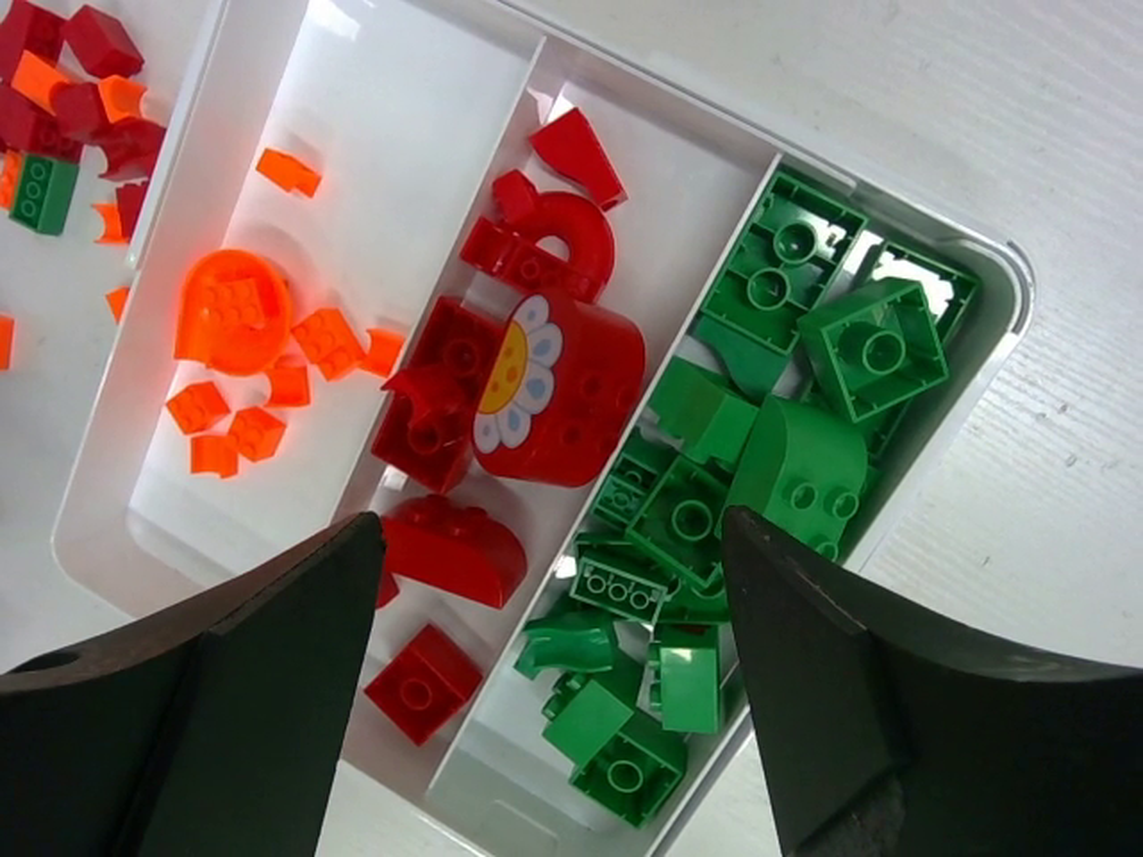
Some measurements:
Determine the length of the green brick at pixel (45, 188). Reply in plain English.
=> Best guess, 3.1 centimeters.
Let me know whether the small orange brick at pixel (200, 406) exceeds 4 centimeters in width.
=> no
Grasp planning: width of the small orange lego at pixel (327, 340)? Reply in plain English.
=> About 1.9 centimeters.
